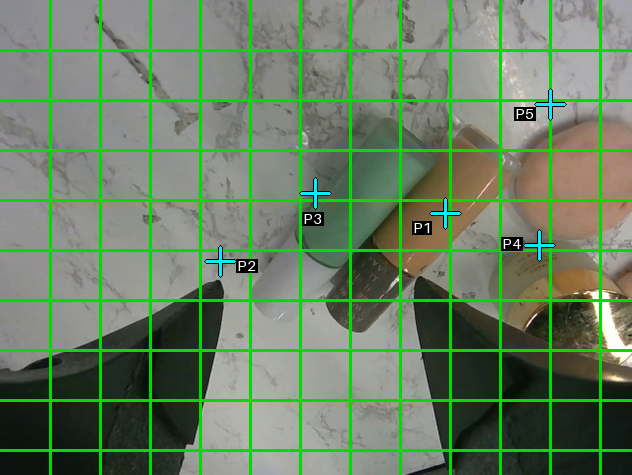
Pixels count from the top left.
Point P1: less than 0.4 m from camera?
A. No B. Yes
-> B
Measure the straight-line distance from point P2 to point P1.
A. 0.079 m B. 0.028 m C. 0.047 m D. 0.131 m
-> D
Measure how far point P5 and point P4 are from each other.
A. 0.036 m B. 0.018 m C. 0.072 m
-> C
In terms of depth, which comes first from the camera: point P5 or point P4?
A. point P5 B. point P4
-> A
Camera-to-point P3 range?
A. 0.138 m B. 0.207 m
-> B
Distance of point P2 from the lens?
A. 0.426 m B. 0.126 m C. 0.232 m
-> C
